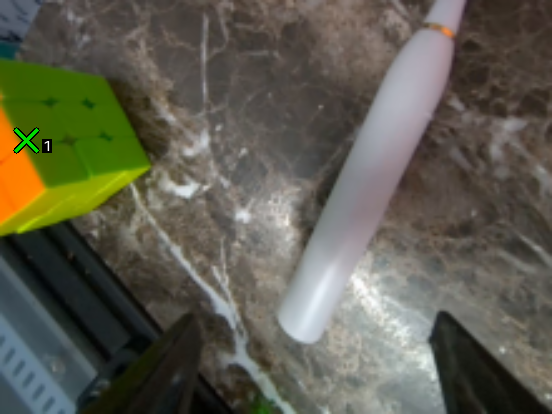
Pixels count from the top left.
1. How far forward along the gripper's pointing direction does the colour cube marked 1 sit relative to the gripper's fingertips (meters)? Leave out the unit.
0.039
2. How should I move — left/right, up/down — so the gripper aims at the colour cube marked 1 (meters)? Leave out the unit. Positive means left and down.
(0.110, -0.047)
